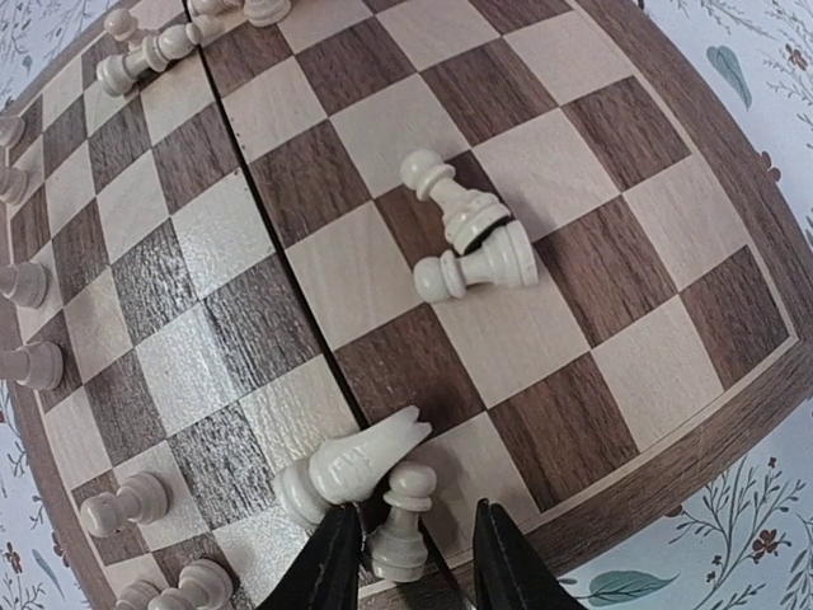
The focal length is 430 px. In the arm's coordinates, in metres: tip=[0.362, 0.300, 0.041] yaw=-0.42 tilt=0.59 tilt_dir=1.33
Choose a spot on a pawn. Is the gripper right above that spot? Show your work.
Pawn: at (404, 515)
Spot straight below the gripper: (413, 523)
Offset right in the image ≈ -0.002 m
Offset up in the image ≈ 0.004 m
Image right, in the arm's axes = (cos(yaw), sin(yaw)) = (cos(-0.42), sin(-0.42)) = (0.913, -0.408)
Image up, in the arm's axes = (-sin(yaw), cos(yaw)) = (0.408, 0.913)
Move = offset right × image right + offset up × image up = -0.002 × (0.913, -0.408) + 0.004 × (0.408, 0.913) = (0.000, 0.004) m
Target = tip + move = (0.362, 0.300) + (0.000, 0.004) = (0.362, 0.304) m
Distance to move = √(0.000² + 0.004²) = 0.004 m
Lined up (within 0.02 m)? 0.004 < 0.02, so yes
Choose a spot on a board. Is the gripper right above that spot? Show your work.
Board: at (610, 267)
Spot straight below the gripper: (413, 523)
Offset right in the image ≈ 0.051 m
Offset up in the image ≈ 0.061 m
Image right, in the arm's axes = (cos(yaw), sin(yaw)) = (cos(-0.42), sin(-0.42)) = (0.913, -0.408)
Image up, in the arm's axes = (-sin(yaw), cos(yaw)) = (0.408, 0.913)
Move = offset right × image right + offset up × image up = 0.051 × (0.913, -0.408) + 0.061 × (0.408, 0.913) = (0.071, 0.035) m
Target = tip + move = (0.362, 0.300) + (0.071, 0.035) = (0.433, 0.335) m
Distance to move = √(0.071² + 0.035²) = 0.079 m
Lined up (within 0.02 m)? 0.079 ≥ 0.02, so no
